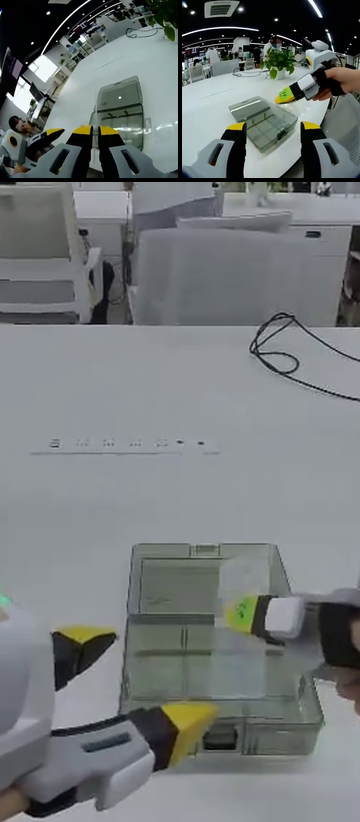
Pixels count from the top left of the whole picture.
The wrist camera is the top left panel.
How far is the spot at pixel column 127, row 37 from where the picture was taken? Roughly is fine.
Approximately 0.62 m.
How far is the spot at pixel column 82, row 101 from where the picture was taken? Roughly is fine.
Approximately 0.43 m.
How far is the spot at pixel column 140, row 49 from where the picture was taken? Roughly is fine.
Approximately 0.35 m.
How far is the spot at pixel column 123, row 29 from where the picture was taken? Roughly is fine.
Approximately 0.75 m.
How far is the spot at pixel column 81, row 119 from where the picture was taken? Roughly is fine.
Approximately 0.33 m.
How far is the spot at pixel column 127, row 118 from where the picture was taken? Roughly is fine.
Approximately 0.20 m.
